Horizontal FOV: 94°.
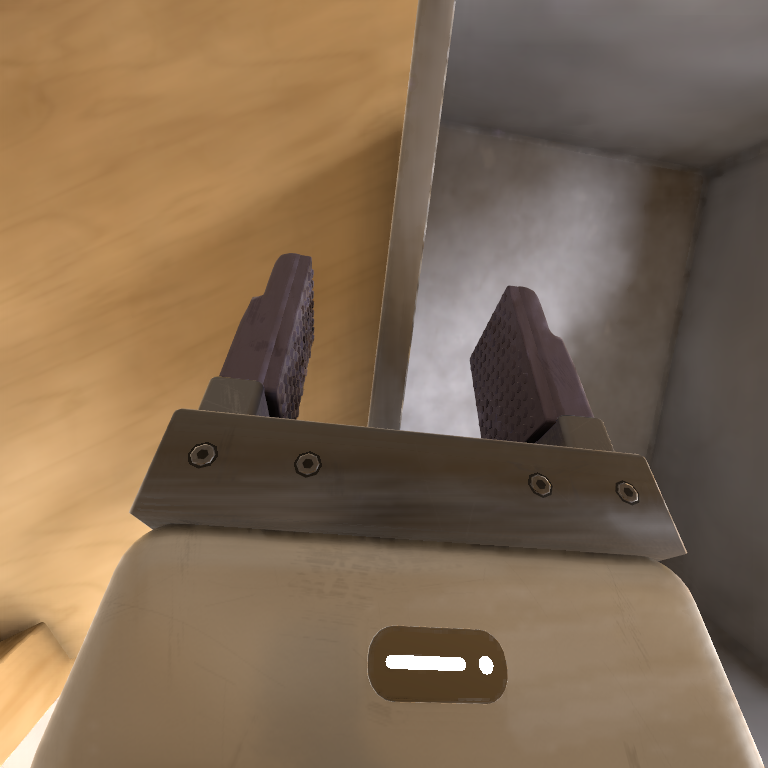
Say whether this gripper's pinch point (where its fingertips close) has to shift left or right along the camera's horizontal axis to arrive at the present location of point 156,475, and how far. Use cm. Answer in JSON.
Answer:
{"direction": "left", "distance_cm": 4.3}

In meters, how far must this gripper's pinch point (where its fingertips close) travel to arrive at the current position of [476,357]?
0.034

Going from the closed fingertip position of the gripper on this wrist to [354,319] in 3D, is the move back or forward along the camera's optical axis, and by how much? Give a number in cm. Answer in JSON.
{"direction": "forward", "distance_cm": 18.3}

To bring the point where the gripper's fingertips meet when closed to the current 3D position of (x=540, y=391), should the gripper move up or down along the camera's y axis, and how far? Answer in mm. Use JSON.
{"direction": "down", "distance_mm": 27}

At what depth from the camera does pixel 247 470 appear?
61 millimetres

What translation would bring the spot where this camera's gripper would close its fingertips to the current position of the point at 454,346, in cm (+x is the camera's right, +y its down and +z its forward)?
(5.6, -0.8, 18.9)

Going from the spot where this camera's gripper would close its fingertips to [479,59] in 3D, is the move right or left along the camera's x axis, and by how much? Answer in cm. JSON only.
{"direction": "right", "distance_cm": 5.5}

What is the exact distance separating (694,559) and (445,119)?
1.355 ft

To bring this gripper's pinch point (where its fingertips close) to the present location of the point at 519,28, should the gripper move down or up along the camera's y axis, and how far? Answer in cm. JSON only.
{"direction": "up", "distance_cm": 17.8}

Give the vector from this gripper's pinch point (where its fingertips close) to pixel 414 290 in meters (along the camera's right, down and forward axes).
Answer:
(0.005, -0.010, 0.006)

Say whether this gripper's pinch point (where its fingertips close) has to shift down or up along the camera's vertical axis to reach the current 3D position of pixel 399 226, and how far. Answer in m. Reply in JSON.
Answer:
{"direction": "up", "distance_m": 0.033}

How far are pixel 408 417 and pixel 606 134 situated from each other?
0.279m

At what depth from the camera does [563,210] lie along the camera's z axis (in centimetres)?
31.1

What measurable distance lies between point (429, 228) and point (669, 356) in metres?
0.254

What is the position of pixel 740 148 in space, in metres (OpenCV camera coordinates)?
(0.282, -0.186, 0.283)

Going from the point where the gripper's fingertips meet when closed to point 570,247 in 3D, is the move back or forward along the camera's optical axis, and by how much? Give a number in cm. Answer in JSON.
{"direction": "forward", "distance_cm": 18.7}

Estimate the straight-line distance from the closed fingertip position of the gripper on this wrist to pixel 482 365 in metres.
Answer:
0.035

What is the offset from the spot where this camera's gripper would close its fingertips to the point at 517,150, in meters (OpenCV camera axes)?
(0.106, -0.172, 0.173)

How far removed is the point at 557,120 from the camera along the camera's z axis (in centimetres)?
27.6

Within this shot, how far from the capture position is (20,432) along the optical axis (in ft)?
0.984
